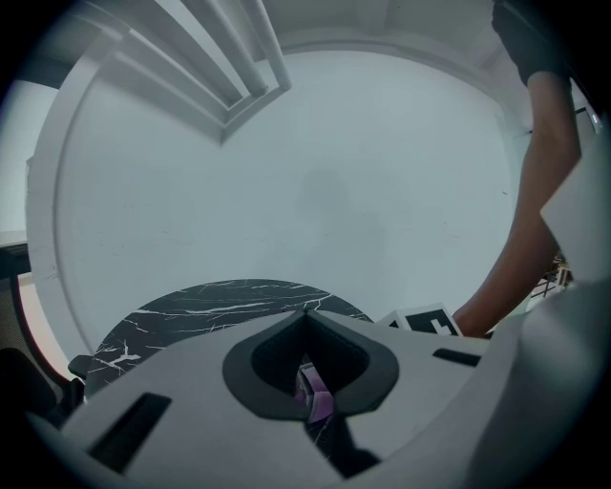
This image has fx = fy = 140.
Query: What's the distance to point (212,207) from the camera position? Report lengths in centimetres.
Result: 88.5 cm
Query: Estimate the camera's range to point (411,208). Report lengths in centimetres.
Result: 71.9 cm
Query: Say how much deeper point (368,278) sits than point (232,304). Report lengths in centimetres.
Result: 35.7 cm
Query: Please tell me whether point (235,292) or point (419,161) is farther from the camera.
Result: Point (419,161)
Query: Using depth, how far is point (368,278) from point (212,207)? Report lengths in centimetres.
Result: 112.6 cm
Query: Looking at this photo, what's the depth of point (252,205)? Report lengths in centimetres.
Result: 87.7 cm
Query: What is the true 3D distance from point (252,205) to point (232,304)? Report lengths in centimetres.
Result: 62.5 cm
